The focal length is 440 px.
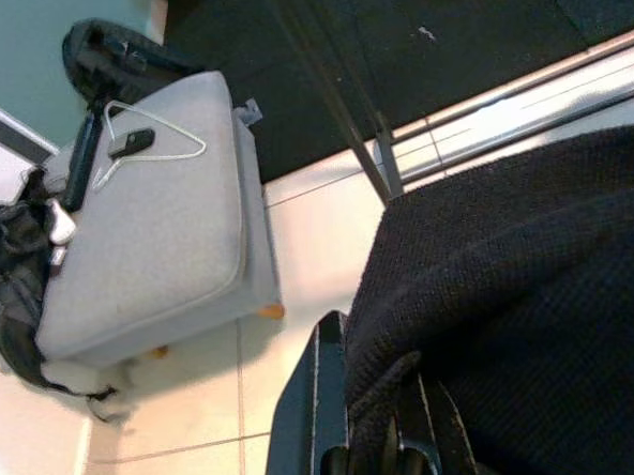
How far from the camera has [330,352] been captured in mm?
77

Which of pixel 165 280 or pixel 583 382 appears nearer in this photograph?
pixel 583 382

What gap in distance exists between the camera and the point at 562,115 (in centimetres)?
91.5

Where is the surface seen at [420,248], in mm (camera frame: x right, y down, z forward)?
(21, 2, 87)

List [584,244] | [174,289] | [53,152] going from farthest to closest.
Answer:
[53,152] > [174,289] > [584,244]

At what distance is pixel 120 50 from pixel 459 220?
1.48 metres

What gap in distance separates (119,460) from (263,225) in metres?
0.66

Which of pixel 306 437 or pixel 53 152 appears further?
pixel 53 152

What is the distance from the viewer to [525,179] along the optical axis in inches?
3.58

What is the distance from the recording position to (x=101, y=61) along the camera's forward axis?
127.0 cm

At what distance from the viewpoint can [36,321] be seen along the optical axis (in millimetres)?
794

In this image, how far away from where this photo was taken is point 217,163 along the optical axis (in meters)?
0.79

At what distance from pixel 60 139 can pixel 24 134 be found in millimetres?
108

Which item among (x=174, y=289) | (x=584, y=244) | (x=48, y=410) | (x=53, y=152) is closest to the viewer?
(x=584, y=244)

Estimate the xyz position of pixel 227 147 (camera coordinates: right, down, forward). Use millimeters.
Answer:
(-169, -170, 822)

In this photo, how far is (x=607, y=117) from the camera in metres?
0.87

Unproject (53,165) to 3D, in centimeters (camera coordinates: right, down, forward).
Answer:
(-62.1, -17.0, 102.8)

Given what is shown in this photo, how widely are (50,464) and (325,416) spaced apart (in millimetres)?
1084

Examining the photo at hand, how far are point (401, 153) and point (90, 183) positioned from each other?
2.296 feet

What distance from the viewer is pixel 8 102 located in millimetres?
1077

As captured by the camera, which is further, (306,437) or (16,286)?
(16,286)

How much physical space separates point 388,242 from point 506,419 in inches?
1.63

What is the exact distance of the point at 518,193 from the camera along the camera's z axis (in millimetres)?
88
